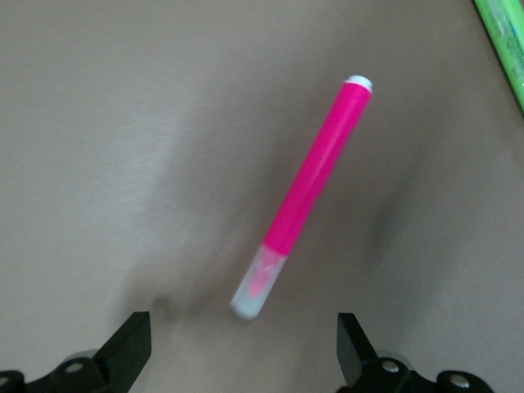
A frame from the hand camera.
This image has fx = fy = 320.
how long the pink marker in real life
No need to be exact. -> 14 centimetres
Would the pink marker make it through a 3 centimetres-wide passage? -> yep
